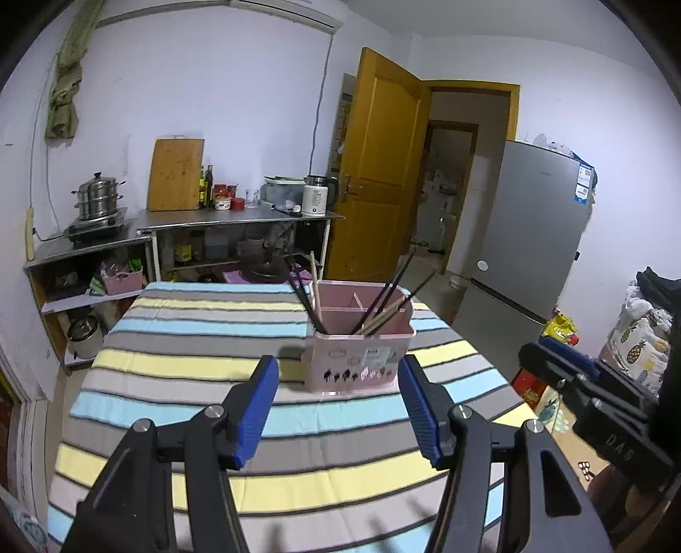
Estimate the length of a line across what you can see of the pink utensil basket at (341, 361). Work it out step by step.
True size ≈ 16.7 cm
Edges: (356, 390), (362, 283)
Size in pixels = √((362 - 356)² + (390 - 283)²) = 107 px
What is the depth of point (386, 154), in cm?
170.8
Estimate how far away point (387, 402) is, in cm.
36.7
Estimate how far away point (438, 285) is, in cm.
281.4
